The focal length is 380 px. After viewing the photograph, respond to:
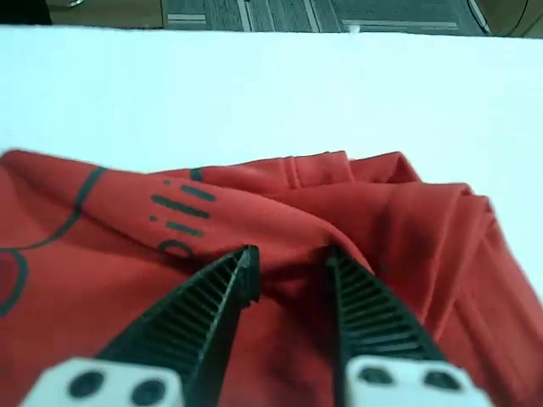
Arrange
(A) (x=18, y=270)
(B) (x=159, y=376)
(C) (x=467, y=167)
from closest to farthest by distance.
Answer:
(B) (x=159, y=376) < (A) (x=18, y=270) < (C) (x=467, y=167)

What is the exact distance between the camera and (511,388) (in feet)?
0.495

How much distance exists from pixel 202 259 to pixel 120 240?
3.3 centimetres

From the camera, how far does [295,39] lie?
0.263 metres

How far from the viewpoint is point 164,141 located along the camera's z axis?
0.214 metres

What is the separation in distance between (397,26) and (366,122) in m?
1.406

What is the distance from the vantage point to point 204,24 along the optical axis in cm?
126.8

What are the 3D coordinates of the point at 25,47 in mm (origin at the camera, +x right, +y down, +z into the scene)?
(-147, -91, 221)

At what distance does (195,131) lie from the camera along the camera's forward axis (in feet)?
0.723

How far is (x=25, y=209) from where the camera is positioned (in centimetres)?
15.1

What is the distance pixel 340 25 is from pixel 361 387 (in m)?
1.503

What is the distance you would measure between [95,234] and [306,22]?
1.390 meters

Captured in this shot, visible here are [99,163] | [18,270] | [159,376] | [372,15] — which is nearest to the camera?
[159,376]

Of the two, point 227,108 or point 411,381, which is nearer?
point 411,381

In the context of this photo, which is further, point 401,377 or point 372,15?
point 372,15

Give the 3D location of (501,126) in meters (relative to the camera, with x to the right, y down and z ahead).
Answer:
(0.154, -0.053, 0.266)

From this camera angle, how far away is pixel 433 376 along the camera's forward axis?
78 mm

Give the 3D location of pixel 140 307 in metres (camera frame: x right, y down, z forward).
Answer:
(-0.052, 0.039, 0.143)

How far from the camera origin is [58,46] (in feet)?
0.741

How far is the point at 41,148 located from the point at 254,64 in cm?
13.3

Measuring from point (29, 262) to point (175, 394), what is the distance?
103 mm

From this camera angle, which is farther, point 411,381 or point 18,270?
point 18,270

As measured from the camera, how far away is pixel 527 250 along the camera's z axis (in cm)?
22.9
